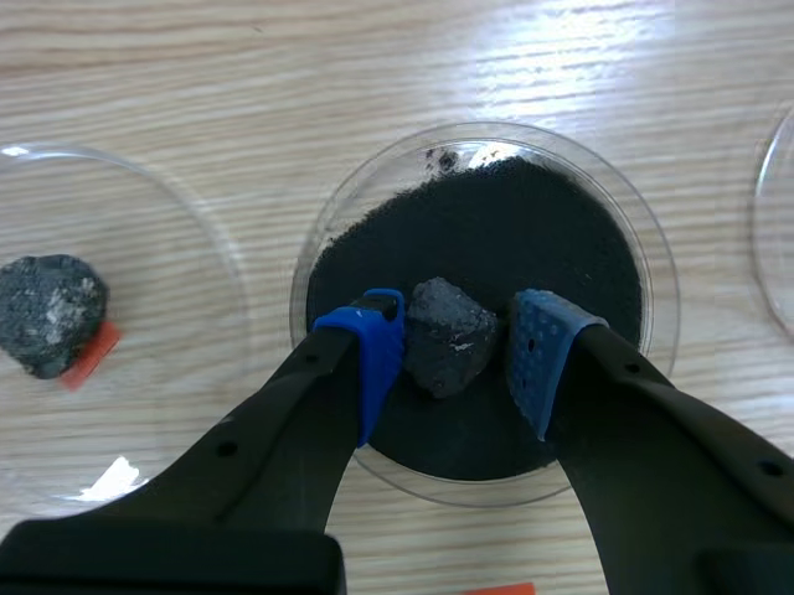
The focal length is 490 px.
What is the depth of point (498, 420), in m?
0.131
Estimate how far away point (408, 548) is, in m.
0.136
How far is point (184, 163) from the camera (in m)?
0.131
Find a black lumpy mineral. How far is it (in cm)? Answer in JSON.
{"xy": [53, 296], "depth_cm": 11.4}
